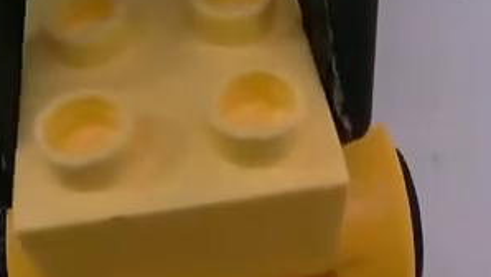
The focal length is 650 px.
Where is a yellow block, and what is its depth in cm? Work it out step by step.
Position in the image: (182, 157)
Opposite edges: (16, 152), (328, 110)
Span in the image = sqrt((328 - 16)^2 + (152 - 110)^2) = 315 px
Actual span ≈ 3.3 cm
Depth = focal length * actual span / span in the image = 650 * 3.3 / 315 = 6.8 cm
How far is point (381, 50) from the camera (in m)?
0.14
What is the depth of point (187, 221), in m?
0.07
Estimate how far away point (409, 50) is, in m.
0.14
